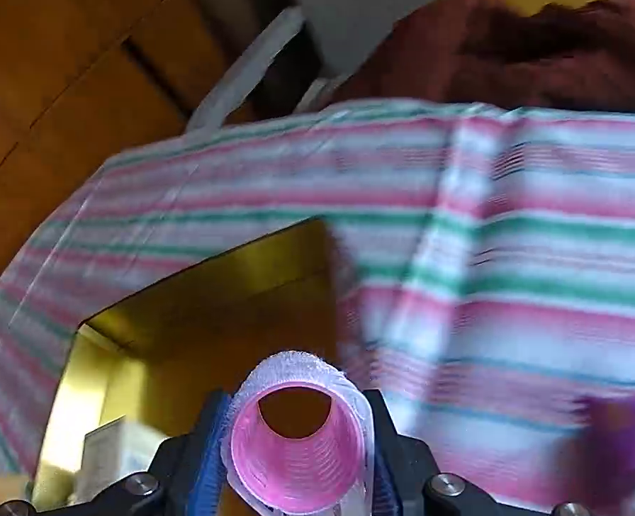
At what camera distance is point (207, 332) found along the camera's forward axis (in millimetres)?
352

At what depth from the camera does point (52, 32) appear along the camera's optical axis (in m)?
0.861

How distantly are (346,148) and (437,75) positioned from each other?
15.2cm

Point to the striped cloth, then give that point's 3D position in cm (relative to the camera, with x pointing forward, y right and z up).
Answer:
(621, 273), at (21.5, 18.3, -0.6)

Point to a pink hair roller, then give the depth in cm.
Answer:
(298,456), 12.0 cm

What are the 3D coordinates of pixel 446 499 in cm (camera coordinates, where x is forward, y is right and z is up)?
(7.0, 2.5, -4.4)

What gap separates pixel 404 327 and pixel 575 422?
12.0 cm

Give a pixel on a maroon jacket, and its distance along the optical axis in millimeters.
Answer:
(621, 45), 311 millimeters

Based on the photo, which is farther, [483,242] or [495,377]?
[483,242]

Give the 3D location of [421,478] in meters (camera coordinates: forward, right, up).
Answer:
(0.080, 0.022, -0.045)

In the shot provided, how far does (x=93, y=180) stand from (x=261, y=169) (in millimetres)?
515

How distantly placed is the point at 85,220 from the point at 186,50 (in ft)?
2.535

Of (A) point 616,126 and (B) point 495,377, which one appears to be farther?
(A) point 616,126

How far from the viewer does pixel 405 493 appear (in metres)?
0.075

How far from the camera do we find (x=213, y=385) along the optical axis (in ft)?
1.025

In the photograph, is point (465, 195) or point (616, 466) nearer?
point (616, 466)

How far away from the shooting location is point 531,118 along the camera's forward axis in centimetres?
32.4

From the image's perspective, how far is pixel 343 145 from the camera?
0.418 m

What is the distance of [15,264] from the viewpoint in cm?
78.7

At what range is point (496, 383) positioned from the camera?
0.710ft
